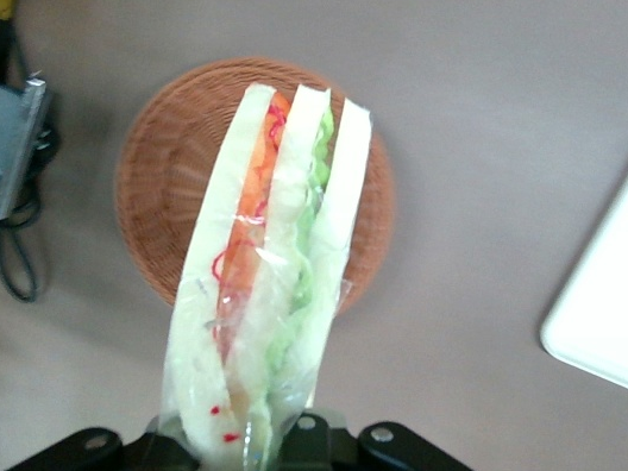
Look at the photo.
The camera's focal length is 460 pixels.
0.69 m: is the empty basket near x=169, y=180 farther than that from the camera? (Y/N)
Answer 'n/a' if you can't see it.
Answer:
N
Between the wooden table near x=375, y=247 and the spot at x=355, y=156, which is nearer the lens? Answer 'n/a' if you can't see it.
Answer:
n/a
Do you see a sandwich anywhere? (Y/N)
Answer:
Y
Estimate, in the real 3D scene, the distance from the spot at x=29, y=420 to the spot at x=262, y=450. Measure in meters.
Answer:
0.684 m
